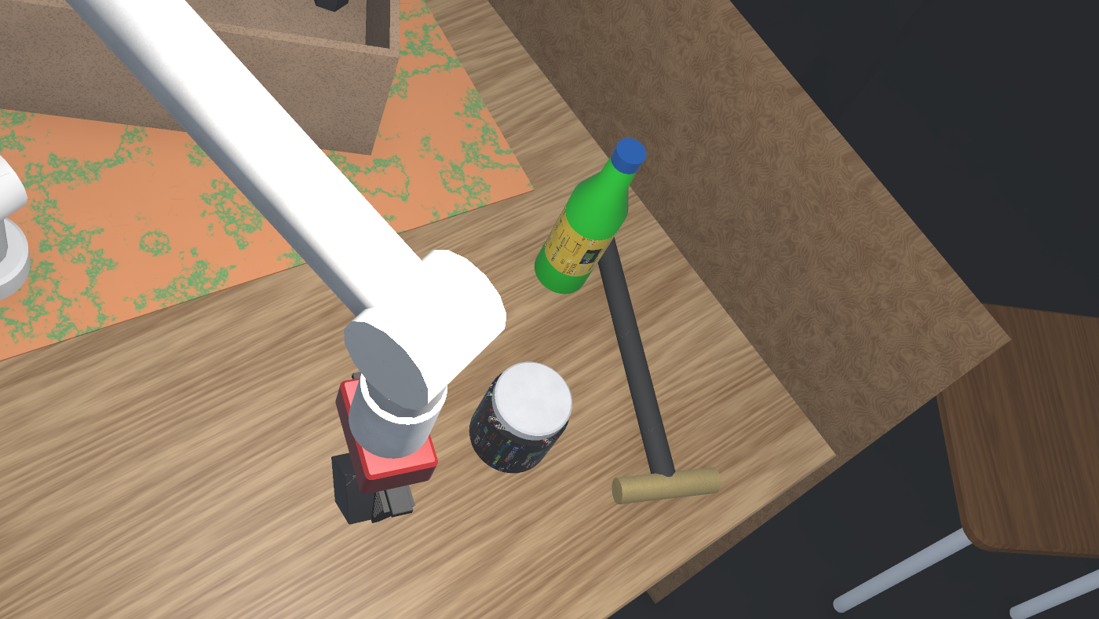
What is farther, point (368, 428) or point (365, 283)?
point (368, 428)

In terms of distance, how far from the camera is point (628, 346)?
1332mm

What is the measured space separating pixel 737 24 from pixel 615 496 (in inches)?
22.64

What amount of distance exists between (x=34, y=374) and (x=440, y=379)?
0.62 meters

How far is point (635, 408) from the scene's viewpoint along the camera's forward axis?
4.303ft

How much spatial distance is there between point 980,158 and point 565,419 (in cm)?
212.0

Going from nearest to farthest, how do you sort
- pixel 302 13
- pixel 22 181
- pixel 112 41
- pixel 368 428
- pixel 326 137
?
pixel 112 41
pixel 368 428
pixel 22 181
pixel 326 137
pixel 302 13

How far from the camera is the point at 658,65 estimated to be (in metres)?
1.59

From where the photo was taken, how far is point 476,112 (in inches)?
56.92

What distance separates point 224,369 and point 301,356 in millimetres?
76

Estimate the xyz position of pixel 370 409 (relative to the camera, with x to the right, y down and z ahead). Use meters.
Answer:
(-0.110, 0.062, 0.771)

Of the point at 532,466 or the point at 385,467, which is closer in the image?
the point at 385,467

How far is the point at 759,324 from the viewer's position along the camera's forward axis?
1654mm

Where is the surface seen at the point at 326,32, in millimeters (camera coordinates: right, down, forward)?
(-256, -317, 1433)

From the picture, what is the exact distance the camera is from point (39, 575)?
107.9cm

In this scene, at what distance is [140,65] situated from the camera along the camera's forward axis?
2.254 feet

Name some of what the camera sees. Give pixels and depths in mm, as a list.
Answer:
- jar (520, 417): 1171 mm
- hammer (645, 404): 1303 mm

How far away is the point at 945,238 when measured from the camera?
2.83 metres
